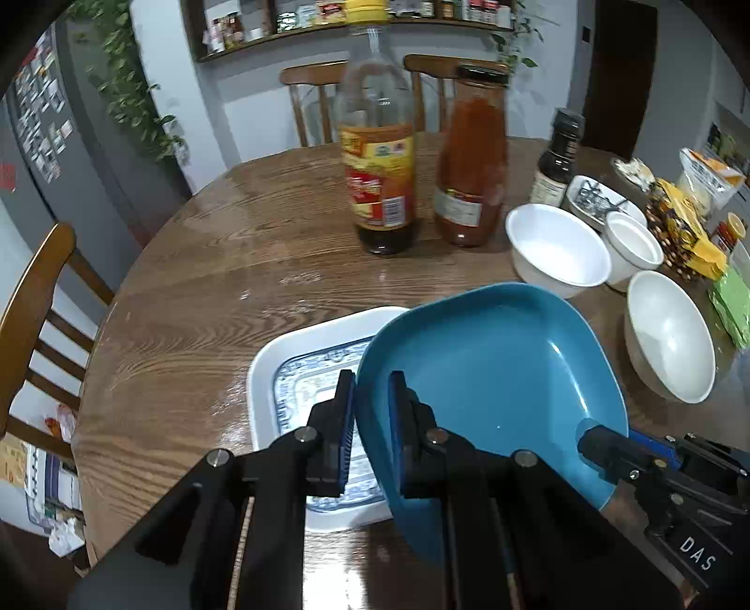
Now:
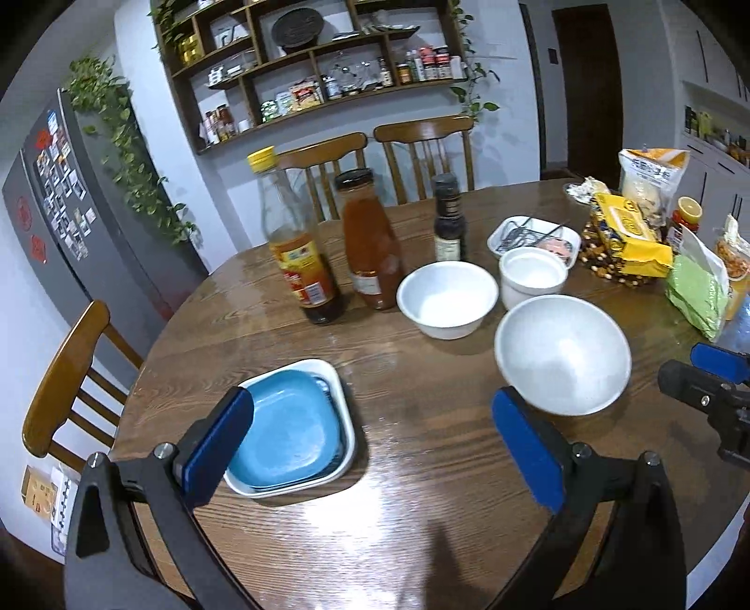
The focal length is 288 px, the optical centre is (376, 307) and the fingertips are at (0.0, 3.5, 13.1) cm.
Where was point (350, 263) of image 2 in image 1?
[446, 181]
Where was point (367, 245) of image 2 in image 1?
[477, 162]
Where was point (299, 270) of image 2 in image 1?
[383, 174]
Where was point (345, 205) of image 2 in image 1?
[466, 104]
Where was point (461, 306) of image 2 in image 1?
[572, 261]
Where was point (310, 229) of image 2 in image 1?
[409, 121]
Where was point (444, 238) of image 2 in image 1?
[551, 178]
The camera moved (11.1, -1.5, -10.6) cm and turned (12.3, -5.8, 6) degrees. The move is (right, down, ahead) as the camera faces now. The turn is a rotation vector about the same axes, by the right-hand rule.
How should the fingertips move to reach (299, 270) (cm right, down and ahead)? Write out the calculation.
Same point in image 1: (383, 174)
Lens distortion: small
Without the rotation = (383, 174) rotated by (-12.3, 5.8, -6) degrees = (401, 241)
Parallax in x = 401 - 299 = 102 px
Pixels from centre = 401 - 376 = 25 px
Depth = (focal length · move right - pixels from centre · move ahead) / parallax = (288 · 11.1 - 25 · (-10.6)) / 102 = (3196.8 - (-265)) / 102 = 3461.8 / 102 = 33.9 cm
Right of the camera ≈ -9.4 cm
Down from the camera ≈ -4.4 cm
From the fingertips = (right, down, depth) - fingertips = (-9.4, -4.4, 33.9) - (0.0, 3.5, 13.1) = (-9.4, -7.9, 20.8) cm
If I closed now, would that point be between the fingertips? no
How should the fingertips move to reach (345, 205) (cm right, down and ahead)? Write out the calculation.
Same point in image 1: (466, 104)
Lens distortion: too large to triangulate
Depth by eye ≈ 30.9 cm
Right of the camera ≈ -3.5 cm
Down from the camera ≈ -11.5 cm
From the fingertips = (right, down, depth) - fingertips = (-3.5, -11.5, 30.9) - (0.0, 3.5, 13.1) = (-3.5, -15.0, 17.8) cm
If I closed now, would that point be between the fingertips? no
